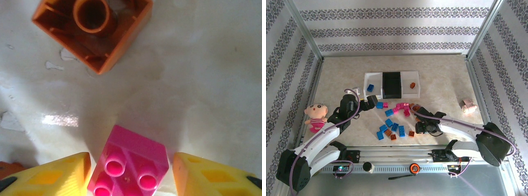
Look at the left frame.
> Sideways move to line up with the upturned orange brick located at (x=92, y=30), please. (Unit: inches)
Left by 0.6 in.
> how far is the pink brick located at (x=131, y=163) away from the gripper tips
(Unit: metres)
0.017 m.
